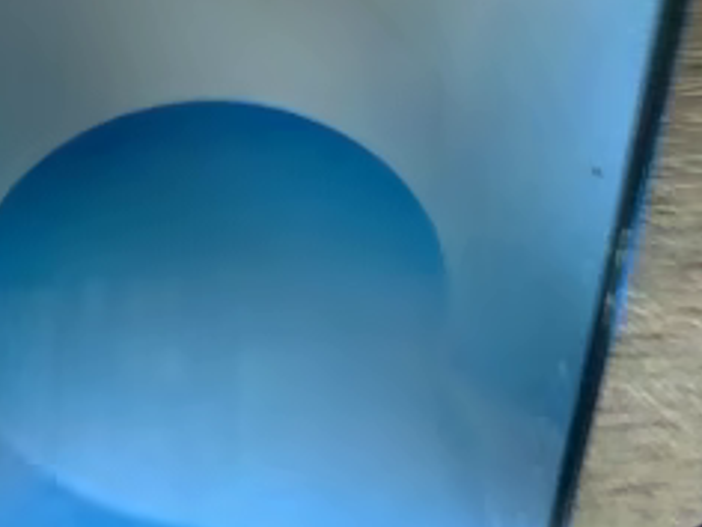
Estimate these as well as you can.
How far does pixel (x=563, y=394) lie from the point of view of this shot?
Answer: 0.104 meters.
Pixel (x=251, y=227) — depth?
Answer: 0.087 meters.
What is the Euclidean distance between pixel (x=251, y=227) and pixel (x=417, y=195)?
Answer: 0.015 meters.
